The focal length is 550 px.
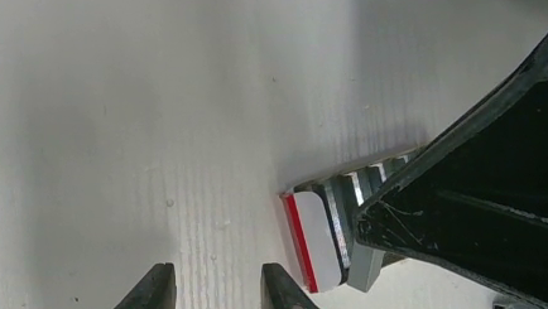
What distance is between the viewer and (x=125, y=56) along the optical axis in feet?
0.600

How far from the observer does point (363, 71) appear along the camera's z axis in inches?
8.82

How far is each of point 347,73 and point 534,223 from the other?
4.01 inches

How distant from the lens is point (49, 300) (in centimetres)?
16.6

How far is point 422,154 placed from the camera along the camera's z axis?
15.5 cm

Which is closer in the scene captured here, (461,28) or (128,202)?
(128,202)

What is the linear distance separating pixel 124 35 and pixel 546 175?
132 mm

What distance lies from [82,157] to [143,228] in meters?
0.031

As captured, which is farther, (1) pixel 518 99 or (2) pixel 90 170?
(2) pixel 90 170

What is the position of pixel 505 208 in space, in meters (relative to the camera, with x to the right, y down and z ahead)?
(0.058, 0.014, 0.143)

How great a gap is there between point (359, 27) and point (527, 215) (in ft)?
0.366

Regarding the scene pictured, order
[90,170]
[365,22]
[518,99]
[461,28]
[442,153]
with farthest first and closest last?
1. [461,28]
2. [365,22]
3. [90,170]
4. [442,153]
5. [518,99]

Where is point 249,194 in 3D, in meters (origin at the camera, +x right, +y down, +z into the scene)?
(-0.009, 0.015, 0.199)

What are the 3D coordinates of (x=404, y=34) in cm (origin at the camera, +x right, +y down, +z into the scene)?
(5.3, -4.8, 23.4)

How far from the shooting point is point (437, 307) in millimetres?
234

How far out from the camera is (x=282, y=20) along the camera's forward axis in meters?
0.210

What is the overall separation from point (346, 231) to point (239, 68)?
72mm

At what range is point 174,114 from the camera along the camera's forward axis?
0.189 metres

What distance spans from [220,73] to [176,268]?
0.232ft

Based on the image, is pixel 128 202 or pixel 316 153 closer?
pixel 128 202

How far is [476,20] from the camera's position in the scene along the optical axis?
25.1 centimetres

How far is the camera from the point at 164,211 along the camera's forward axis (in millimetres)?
185

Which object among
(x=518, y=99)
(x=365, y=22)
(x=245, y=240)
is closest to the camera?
(x=518, y=99)
